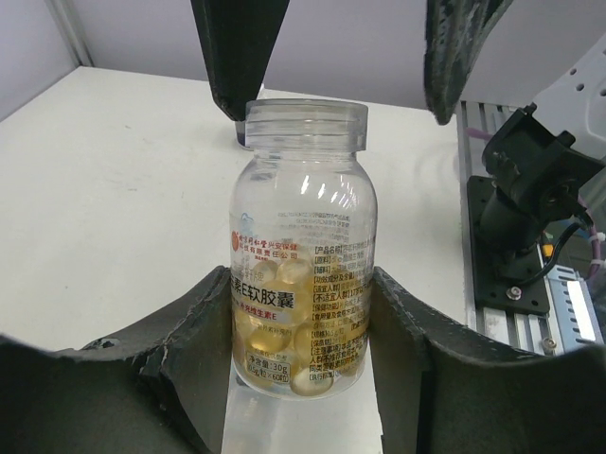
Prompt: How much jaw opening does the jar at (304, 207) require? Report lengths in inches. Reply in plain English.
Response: For the jar at (304, 207), the width is 1.8 in.

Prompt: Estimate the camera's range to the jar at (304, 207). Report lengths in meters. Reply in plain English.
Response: The range from the camera to the jar at (304, 207) is 0.107 m.

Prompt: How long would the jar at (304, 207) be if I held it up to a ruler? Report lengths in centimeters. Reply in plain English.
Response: The length of the jar at (304, 207) is about 9.2 cm.

